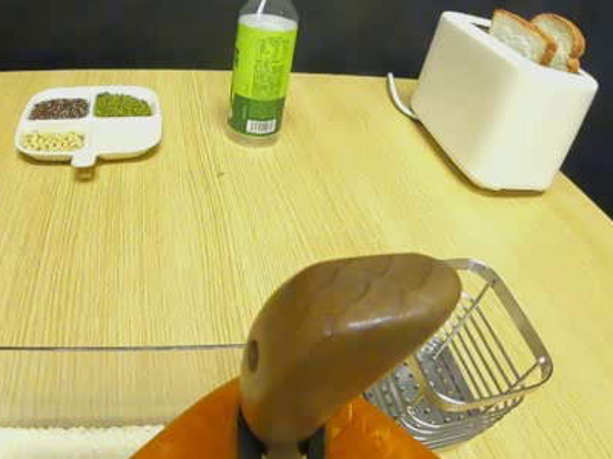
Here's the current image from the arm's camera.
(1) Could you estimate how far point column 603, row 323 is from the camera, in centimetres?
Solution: 37.1 centimetres.
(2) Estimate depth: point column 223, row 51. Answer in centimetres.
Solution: 68.4 centimetres.
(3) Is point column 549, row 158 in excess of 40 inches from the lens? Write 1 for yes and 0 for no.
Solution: 0
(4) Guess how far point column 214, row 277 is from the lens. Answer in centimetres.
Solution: 35.8 centimetres.
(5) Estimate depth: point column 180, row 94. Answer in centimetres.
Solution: 60.0 centimetres.
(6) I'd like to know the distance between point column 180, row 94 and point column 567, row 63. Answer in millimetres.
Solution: 474 millimetres.
